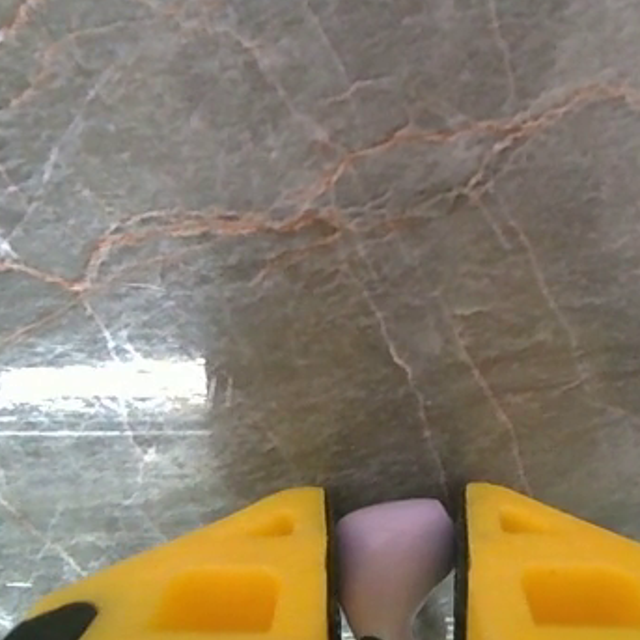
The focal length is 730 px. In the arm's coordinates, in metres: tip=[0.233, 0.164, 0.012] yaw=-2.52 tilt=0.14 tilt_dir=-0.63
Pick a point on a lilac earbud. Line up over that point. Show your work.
Lilac earbud: at (390, 549)
Spot straight below the gripper: (404, 520)
Gap right in the picture ≈ -0.001 m
Gap up in the picture ≈ 0.001 m
Picture right, in the arm's axes = (cos(yaw), sin(yaw)) = (cos(-2.52), sin(-2.52)) = (-0.813, -0.582)
Picture up, in the arm's axes = (-sin(yaw), cos(yaw)) = (0.582, -0.813)
Move = gap right × picture right + gap up × picture up = -0.001 × (-0.813, -0.582) + 0.001 × (0.582, -0.813) = (0.001, 0.000) m
Target = tip + move = (0.233, 0.164) + (0.001, 0.000) = (0.234, 0.164) m
Distance to move = √(0.001² + 0.000²) = 0.001 m
Lined up before moving (within 0.02 m)? 0.001 < 0.02, so yes
